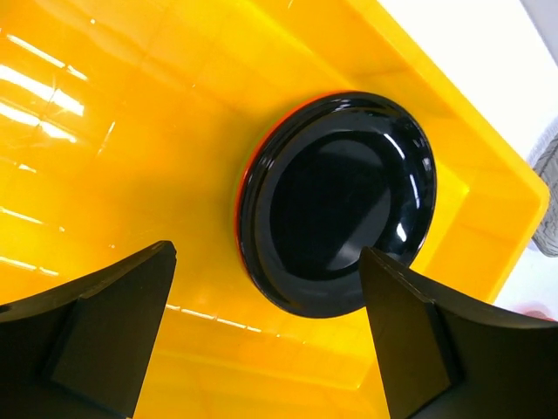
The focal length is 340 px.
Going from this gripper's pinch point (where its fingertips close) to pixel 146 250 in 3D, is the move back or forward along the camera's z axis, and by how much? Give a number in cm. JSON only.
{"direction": "back", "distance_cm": 1.9}

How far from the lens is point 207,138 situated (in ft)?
0.65

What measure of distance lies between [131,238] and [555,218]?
0.44 metres

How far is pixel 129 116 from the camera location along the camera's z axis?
178 mm

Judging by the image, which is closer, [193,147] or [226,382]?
[193,147]

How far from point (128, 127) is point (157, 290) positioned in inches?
3.70

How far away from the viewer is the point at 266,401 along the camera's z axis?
0.24 m

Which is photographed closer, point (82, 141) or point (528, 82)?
point (82, 141)

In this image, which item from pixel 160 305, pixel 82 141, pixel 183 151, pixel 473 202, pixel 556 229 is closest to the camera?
pixel 160 305

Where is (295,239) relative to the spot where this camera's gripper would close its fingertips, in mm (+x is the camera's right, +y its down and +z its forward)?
(16, 0, 70)

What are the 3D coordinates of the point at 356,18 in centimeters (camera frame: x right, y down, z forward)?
(3.6, -9.1, 16.0)

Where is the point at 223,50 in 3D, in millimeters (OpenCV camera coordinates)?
(-31, -90, 188)

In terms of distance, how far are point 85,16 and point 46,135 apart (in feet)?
0.19

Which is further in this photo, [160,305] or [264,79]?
[264,79]

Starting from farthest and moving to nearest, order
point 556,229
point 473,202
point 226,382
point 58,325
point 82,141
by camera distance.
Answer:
1. point 556,229
2. point 473,202
3. point 226,382
4. point 82,141
5. point 58,325

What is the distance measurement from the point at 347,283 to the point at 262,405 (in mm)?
103

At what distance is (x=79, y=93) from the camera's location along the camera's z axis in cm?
16.6

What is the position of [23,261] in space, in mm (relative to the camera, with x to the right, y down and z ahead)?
(-132, 25, 176)

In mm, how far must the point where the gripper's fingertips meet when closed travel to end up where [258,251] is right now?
50

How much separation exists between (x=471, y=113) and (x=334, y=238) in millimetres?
113

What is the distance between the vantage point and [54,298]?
84mm

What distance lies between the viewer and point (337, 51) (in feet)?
0.64

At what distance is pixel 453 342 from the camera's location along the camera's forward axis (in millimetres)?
69

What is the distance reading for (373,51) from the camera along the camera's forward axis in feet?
0.58

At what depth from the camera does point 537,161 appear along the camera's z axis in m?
0.34

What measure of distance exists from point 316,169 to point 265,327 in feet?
0.41

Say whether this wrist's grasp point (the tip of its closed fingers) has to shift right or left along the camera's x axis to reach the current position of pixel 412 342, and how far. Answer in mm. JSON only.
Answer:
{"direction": "right", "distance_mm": 42}
